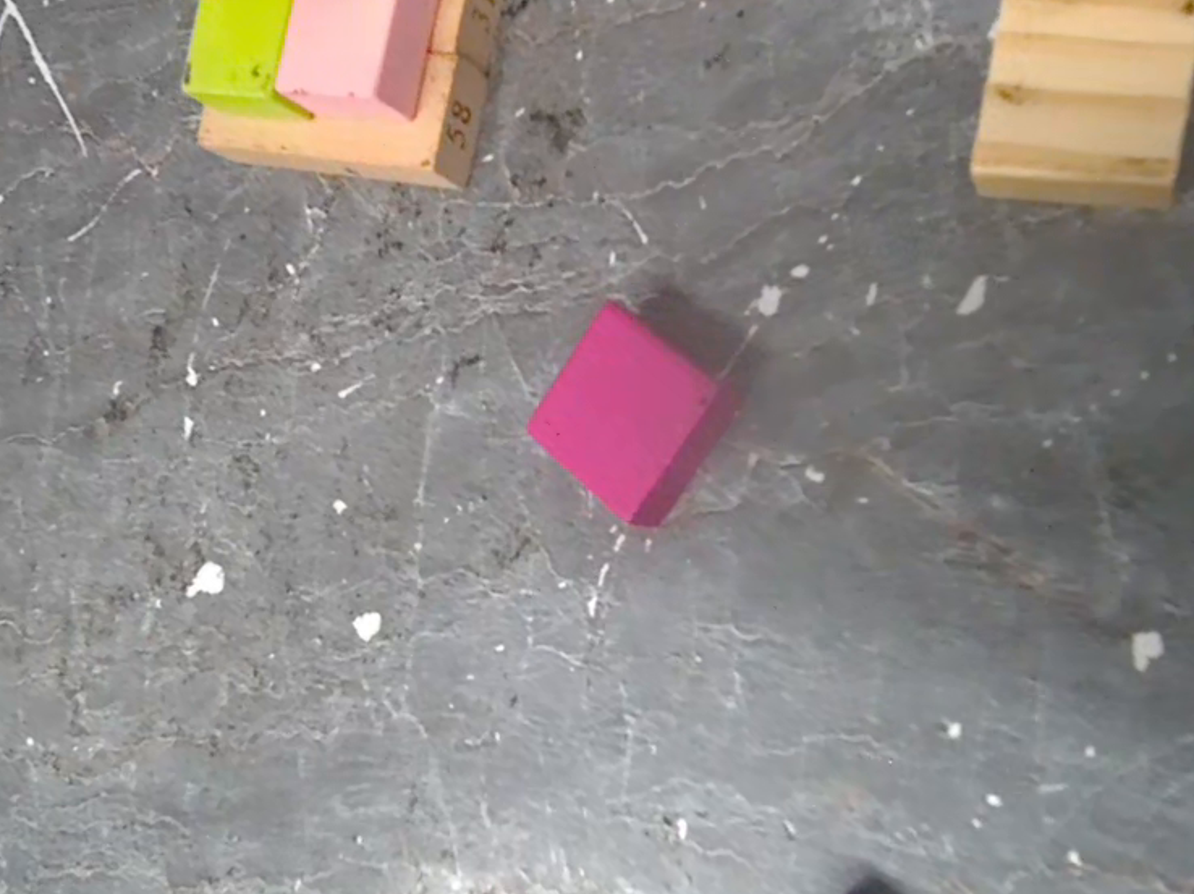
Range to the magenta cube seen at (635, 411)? It's 20.6 cm away.
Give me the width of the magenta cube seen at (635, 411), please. I'd estimate 3.2 cm.
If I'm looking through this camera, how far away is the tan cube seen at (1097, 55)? It's about 17.2 cm away.
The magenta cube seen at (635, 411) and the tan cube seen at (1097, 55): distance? About 9.4 cm apart.
